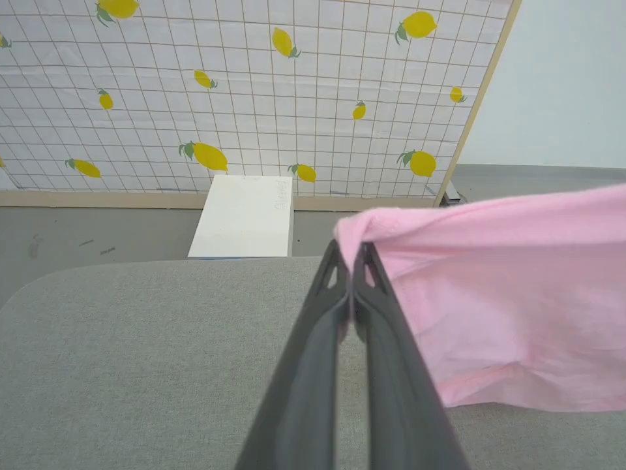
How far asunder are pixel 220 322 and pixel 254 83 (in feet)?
1.649

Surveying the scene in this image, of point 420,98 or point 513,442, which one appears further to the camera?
point 420,98

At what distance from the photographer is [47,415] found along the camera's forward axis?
1.043ft

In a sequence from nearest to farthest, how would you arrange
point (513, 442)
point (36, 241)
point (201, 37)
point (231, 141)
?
point (513, 442) → point (201, 37) → point (231, 141) → point (36, 241)

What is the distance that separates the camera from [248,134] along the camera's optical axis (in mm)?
756

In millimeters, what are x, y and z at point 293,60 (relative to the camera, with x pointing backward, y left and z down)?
(-631, 39, -347)

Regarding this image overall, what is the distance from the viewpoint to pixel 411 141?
0.767 m

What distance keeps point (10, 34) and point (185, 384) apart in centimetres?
71.6

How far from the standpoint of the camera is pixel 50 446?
11.87 inches

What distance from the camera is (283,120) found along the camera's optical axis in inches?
28.71

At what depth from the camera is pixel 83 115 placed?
2.351 feet

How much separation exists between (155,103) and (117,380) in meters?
0.575

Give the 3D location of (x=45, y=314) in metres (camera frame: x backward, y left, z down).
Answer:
(-0.395, 0.312, 0.093)

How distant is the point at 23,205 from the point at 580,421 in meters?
1.257

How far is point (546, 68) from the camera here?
2.595ft

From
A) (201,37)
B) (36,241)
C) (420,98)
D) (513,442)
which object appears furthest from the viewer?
(36,241)

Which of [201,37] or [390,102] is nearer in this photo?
[201,37]

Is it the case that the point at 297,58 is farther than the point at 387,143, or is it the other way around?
the point at 387,143

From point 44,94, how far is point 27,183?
29.5cm

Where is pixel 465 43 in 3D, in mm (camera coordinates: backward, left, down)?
(-600, -302, -381)

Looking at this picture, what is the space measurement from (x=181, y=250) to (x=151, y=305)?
476 millimetres

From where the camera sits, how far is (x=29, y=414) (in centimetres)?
31.9

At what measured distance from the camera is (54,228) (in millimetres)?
892
